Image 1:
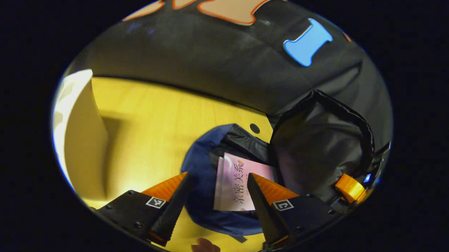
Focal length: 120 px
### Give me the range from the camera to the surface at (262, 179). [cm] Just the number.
13.0

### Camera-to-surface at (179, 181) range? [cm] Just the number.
12.2

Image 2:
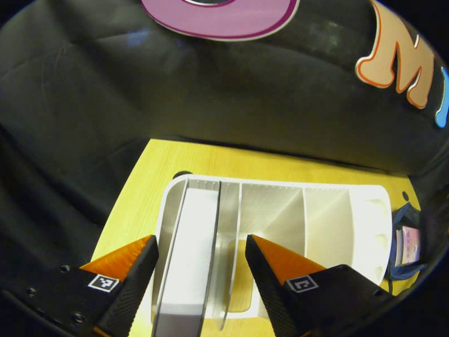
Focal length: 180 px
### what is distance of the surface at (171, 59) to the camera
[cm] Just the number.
24.8

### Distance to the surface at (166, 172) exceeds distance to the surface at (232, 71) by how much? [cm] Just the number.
14.6

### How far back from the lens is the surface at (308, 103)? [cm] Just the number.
30.1

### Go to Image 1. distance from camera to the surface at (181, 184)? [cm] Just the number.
11.5

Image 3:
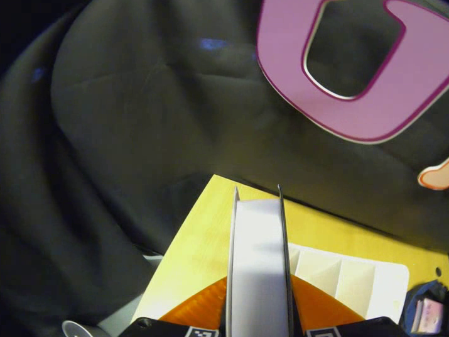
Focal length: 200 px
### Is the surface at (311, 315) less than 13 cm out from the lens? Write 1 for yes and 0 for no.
1

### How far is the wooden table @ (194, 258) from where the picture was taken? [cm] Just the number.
39.8

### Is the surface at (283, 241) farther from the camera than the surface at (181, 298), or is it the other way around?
surface at (181, 298)

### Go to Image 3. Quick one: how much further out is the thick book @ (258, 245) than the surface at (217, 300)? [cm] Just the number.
2.5

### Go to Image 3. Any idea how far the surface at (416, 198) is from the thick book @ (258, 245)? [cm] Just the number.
42.4

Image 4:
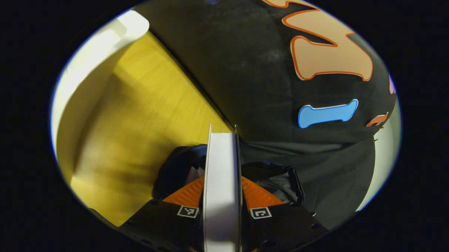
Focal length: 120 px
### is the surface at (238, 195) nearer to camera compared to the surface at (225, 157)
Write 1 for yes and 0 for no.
1

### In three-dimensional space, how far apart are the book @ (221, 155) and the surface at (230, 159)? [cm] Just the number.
1.1

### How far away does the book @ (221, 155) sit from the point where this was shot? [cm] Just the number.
12.7

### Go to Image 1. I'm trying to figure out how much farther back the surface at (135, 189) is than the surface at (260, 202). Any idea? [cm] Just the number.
6.7

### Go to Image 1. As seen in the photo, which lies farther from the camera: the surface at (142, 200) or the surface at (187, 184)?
surface at (187, 184)

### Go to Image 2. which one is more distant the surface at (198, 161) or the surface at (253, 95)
surface at (198, 161)

